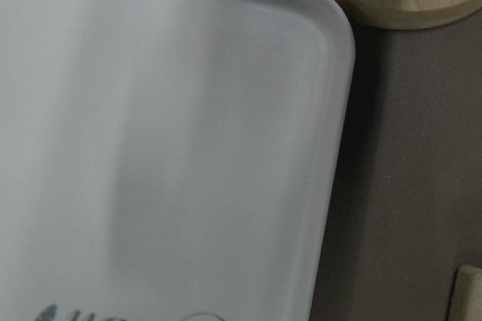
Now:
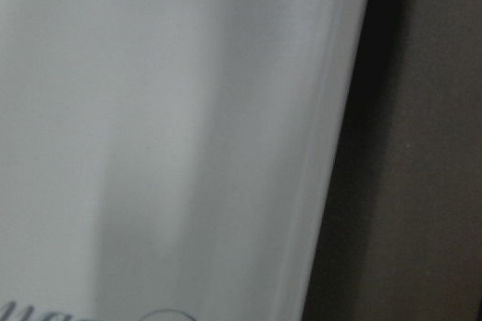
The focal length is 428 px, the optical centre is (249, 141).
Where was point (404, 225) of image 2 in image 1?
[387, 240]
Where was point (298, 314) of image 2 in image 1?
[305, 314]
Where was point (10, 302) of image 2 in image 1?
[75, 311]
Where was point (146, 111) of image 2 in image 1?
[180, 154]
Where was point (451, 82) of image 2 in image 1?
[421, 125]
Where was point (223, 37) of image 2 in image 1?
[240, 93]
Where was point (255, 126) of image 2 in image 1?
[268, 164]
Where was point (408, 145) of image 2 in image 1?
[388, 176]
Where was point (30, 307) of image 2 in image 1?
[92, 314]
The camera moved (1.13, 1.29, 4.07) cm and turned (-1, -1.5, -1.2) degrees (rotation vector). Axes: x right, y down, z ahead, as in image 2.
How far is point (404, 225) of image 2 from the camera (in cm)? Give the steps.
Same point in image 1: (387, 240)
Lens distortion: small
With the camera's turn undone = (387, 240) rotated by (1, 1.5, 1.2) degrees = (397, 236)
Shift in y = 236 - 225 = 11 px
Pixels from centre = 236 - 141 = 95 px
Depth = (focal length · move down - pixels from centre · move ahead) / shift = (428 · 1.29 - 95 · 4.07) / 11 = (552.12 - 386.65) / 11 = 165.47 / 11 = 15.0 cm
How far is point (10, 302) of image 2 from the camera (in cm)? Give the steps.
Same point in image 1: (75, 311)
Lens distortion: small
With the camera's turn undone = (75, 311) rotated by (1, 1.5, 1.2) degrees = (86, 297)
Shift in x = 86 - 10 = 76 px
Pixels from centre = 86 - 249 = -163 px
Depth = (focal length · move right - pixels from centre · move ahead) / shift = (428 · 1.13 - (-163) · 4.07) / 76 = (483.64 - (-663.41)) / 76 = 1147.05 / 76 = 15.1 cm
